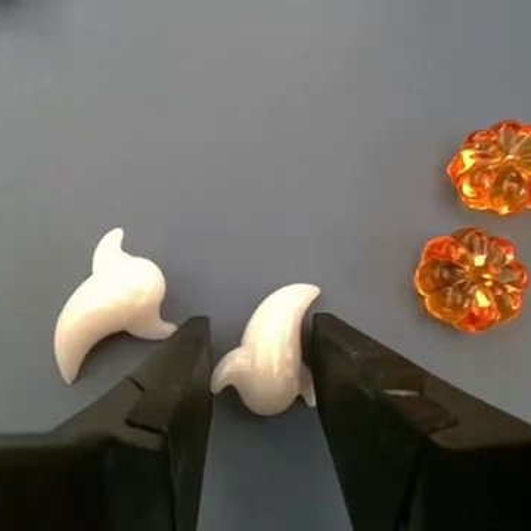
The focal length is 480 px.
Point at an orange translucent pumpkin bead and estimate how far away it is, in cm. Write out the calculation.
Location: (508, 164)
Endpoints: (493, 126), (523, 209)
Span in the image = sqrt((523 - 493)**2 + (209 - 126)**2) = 88 px
Physical span ~ 2.1 cm
Distance = focal length * physical span / span in the image = 480 * 2.1 / 88 = 11.5 cm
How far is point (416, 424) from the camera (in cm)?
6.1
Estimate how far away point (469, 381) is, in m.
0.107
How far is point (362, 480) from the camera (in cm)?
7.8
